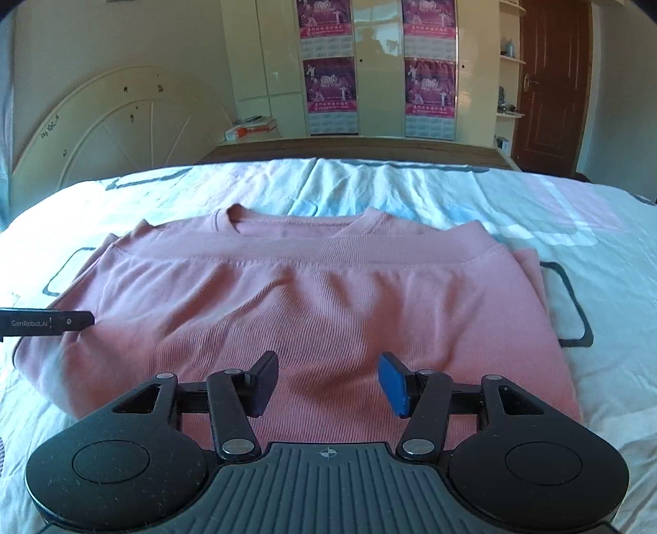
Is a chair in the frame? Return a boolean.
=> false
Check whether the camera can see a curved headboard. Return a boolean.
=> true
Could you estimate how far the spot at (551,208) is from the camera?
=> ~33.5 cm
Let me know whether the spot at (376,26) is farther from the camera than 110 cm. Return a boolean.
=> true
